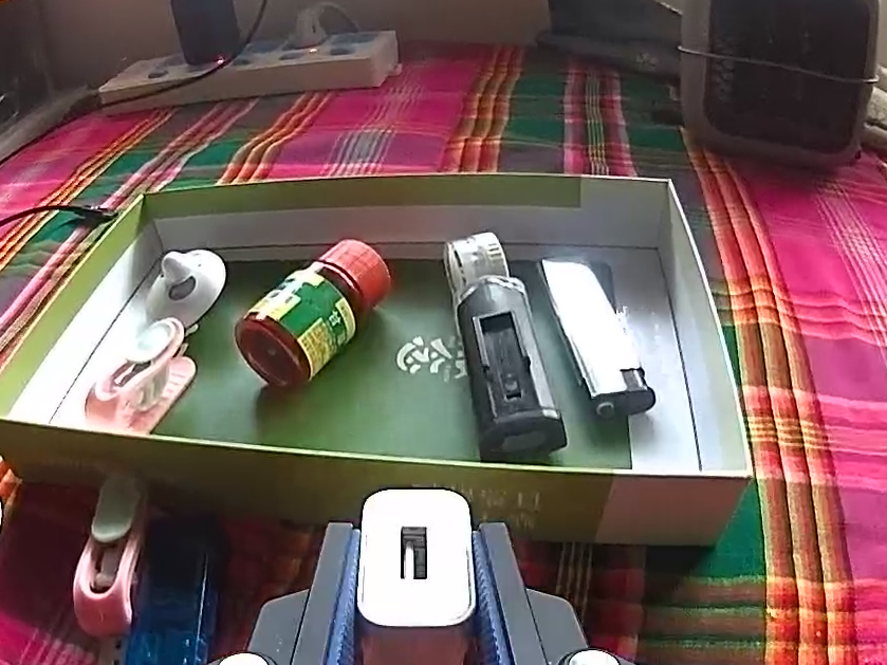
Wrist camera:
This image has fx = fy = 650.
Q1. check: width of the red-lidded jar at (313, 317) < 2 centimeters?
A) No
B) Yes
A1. A

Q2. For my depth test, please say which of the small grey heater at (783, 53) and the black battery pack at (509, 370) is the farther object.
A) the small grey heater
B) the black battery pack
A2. A

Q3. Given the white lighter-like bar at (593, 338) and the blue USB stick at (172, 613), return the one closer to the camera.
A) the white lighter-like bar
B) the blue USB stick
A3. B

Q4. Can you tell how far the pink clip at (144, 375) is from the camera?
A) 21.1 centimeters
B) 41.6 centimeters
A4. A

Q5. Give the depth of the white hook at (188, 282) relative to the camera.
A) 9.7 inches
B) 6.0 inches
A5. A

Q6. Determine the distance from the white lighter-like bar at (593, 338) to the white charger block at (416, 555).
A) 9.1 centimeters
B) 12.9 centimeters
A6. B

